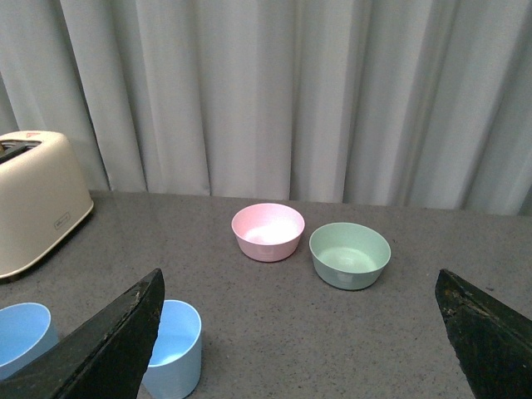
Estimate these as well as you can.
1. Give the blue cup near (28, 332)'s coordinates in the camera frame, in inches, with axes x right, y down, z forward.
(-10.2, 5.5, 14.0)
